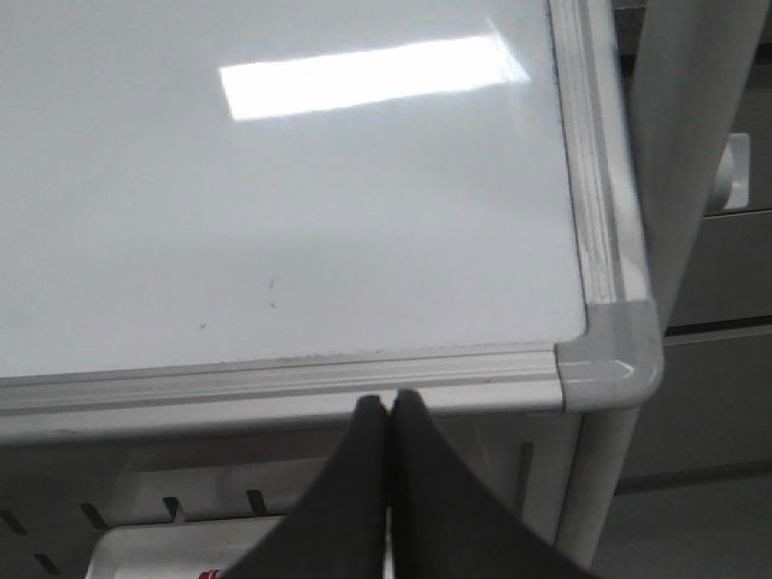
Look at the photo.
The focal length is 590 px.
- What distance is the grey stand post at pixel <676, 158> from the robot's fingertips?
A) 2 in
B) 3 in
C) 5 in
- C
